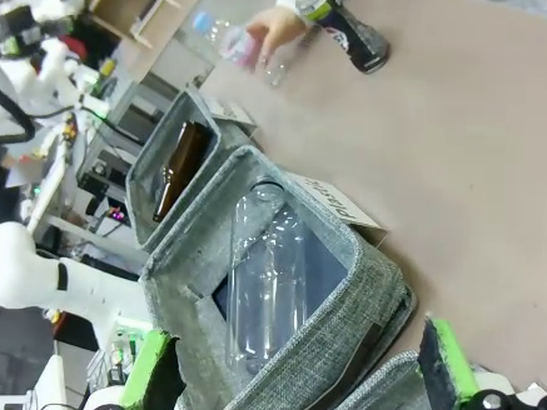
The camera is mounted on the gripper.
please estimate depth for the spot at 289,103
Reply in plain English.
I'd say 27.1 in.
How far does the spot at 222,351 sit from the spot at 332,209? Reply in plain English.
Around 8.6 in.
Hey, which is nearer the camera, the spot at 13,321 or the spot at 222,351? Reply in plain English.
Pretty sure it's the spot at 222,351.
